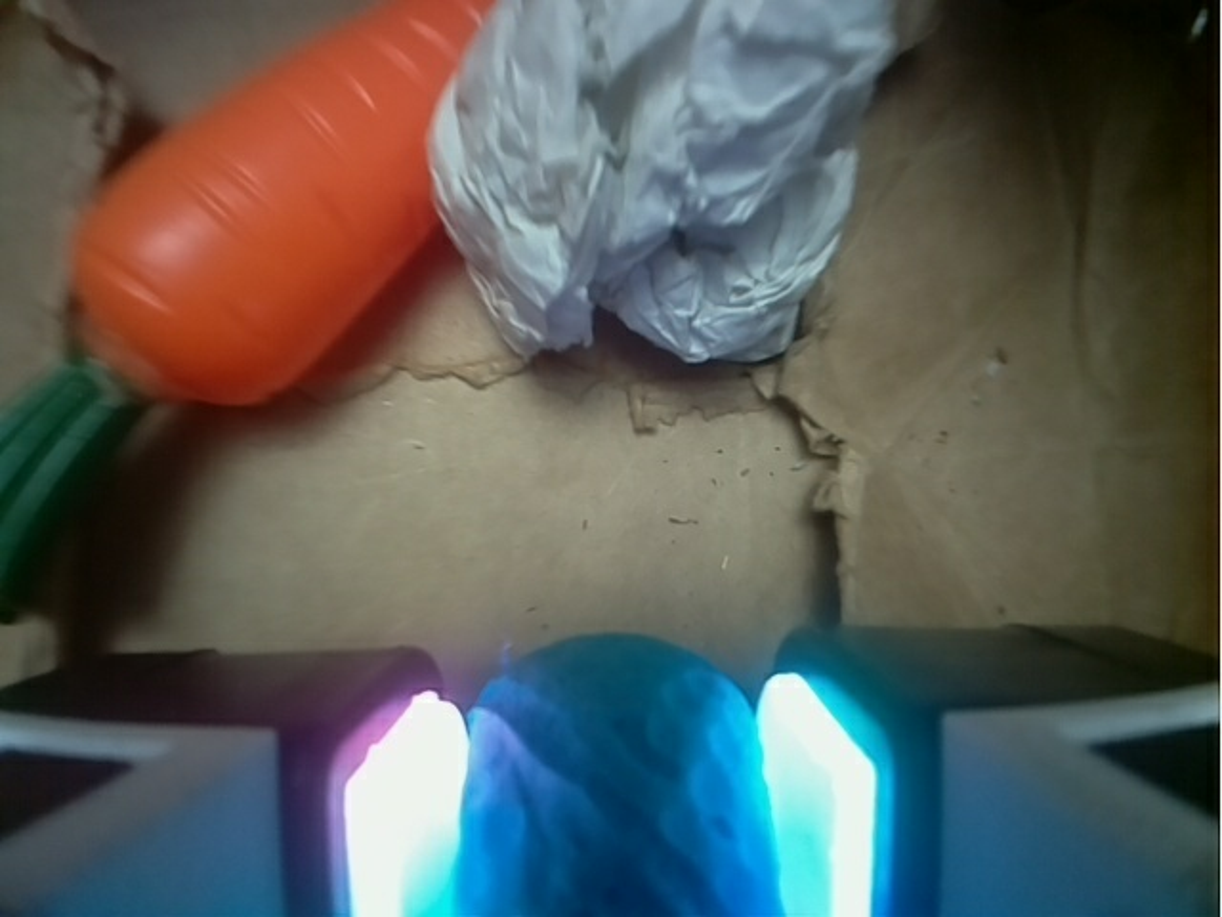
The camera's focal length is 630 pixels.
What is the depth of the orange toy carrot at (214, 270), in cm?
6.7
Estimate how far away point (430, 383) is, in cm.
8.7
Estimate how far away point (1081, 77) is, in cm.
8.7
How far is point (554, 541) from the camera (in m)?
0.09
